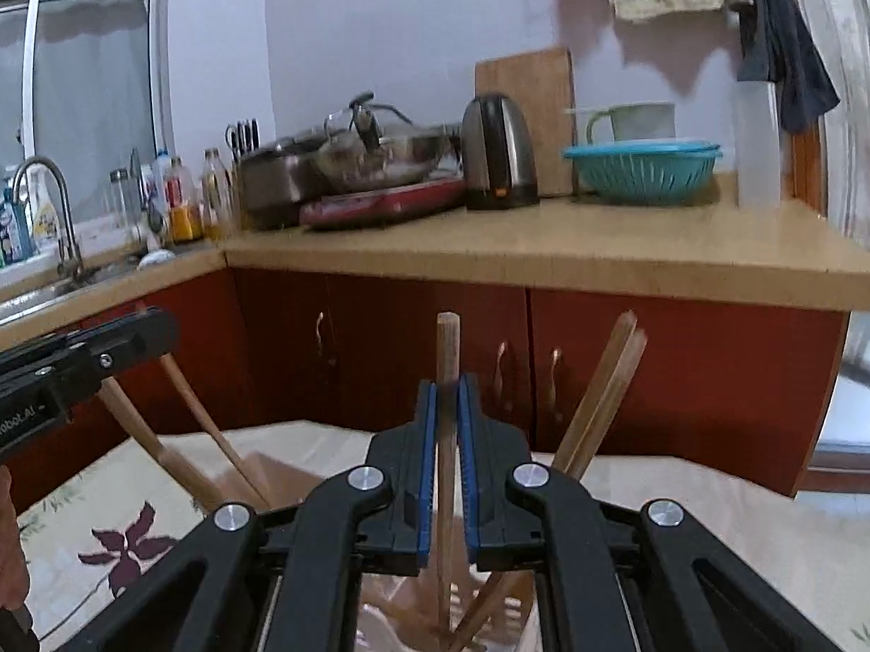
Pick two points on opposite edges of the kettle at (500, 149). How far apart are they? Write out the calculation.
Physical size ≈ 13.2 cm
Edges: (462, 153), (531, 147)
Size in the image = sqrt((531 - 462)^2 + (153 - 147)^2) = 69 px
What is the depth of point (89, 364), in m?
0.110
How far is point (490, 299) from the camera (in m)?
0.527
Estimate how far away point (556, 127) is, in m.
0.893
